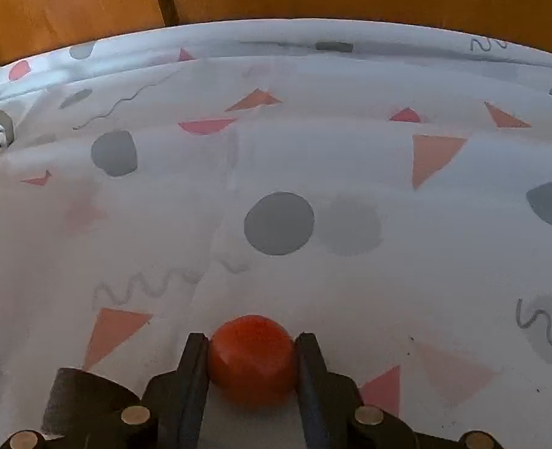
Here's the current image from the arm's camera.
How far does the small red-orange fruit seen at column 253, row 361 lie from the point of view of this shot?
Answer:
It's roughly 4.1 inches from the lens.
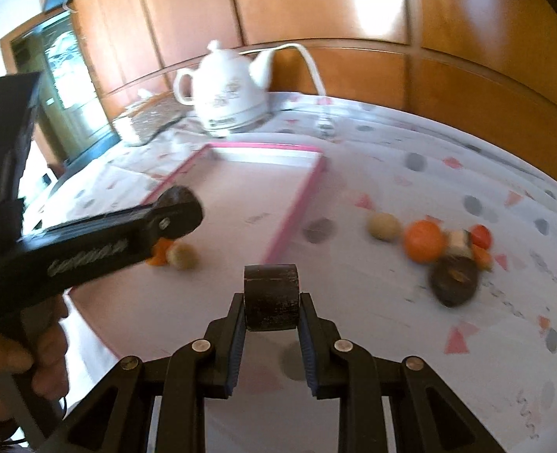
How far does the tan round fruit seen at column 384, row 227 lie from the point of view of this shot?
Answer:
It's roughly 8.3 inches from the lens.
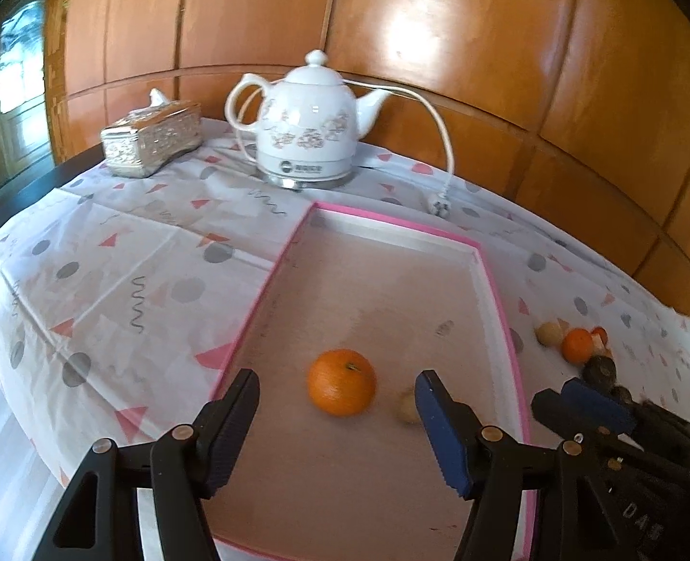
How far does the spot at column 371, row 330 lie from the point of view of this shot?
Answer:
It's roughly 8.8 inches from the lens.
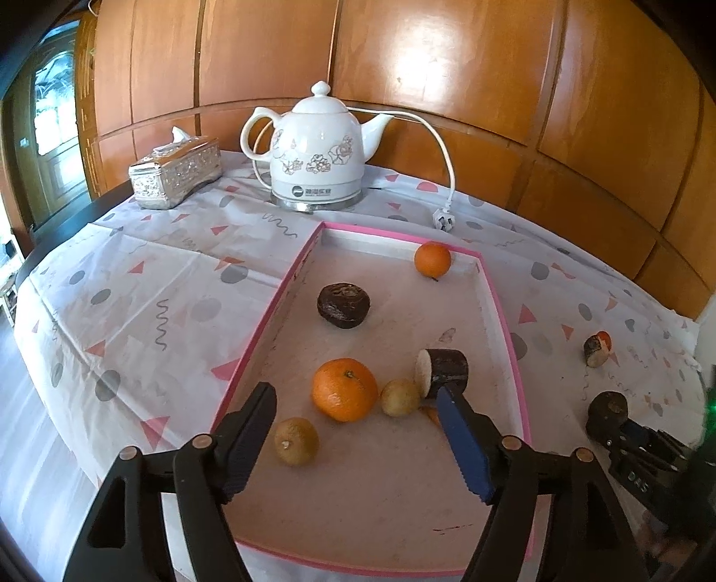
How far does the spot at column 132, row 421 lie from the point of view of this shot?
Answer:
It's roughly 5.5 inches from the lens.
